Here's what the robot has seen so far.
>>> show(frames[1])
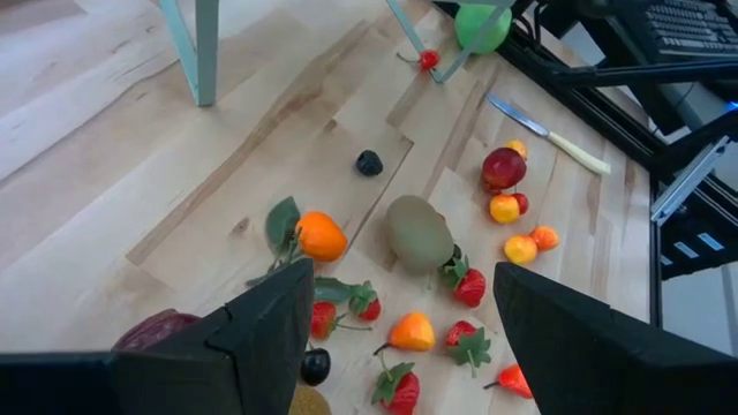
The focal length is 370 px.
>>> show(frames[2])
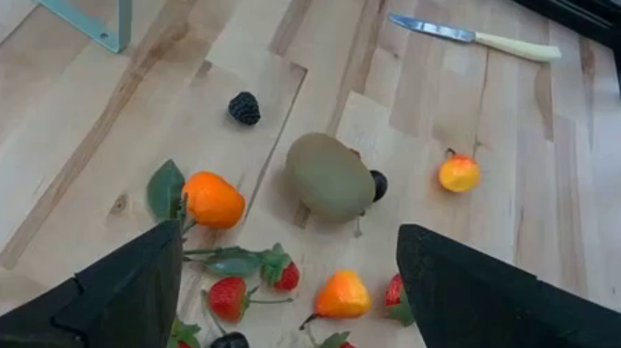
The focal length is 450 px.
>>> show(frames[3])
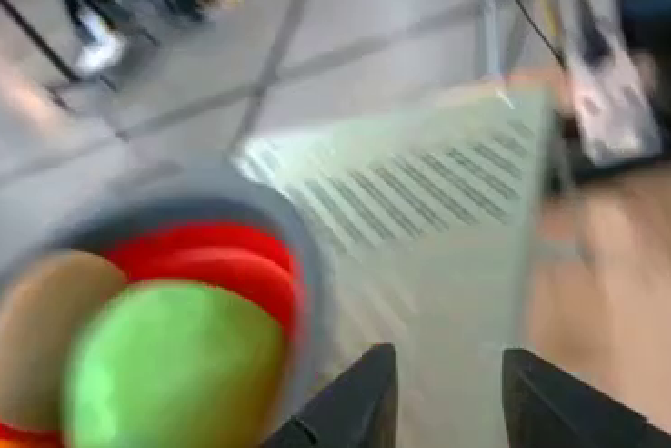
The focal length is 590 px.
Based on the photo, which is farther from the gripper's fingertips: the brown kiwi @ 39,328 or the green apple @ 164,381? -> The brown kiwi.
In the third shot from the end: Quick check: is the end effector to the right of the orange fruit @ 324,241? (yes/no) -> Yes.
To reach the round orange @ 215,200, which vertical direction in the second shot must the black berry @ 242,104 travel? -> Down.
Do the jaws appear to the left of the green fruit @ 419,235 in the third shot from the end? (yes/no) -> Yes.
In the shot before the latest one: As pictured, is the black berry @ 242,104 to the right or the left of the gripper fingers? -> Left.
